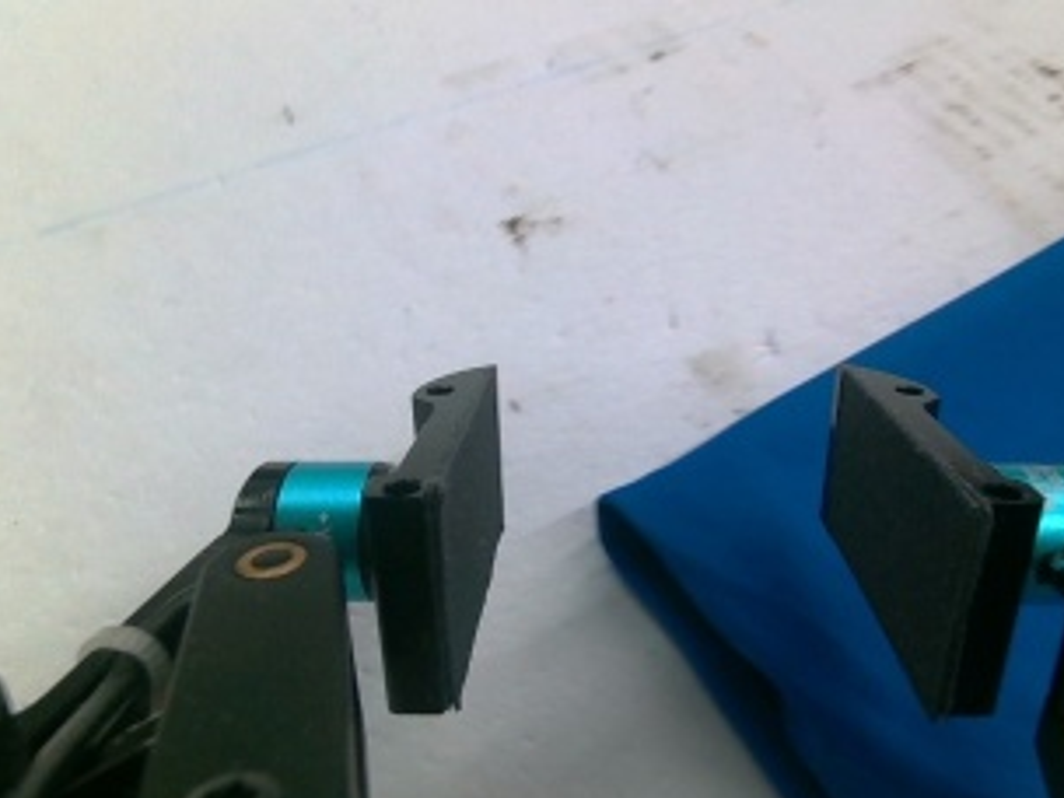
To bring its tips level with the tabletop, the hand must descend 2.5 cm.
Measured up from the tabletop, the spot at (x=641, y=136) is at 0.0 cm.
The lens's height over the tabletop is 11.8 cm.
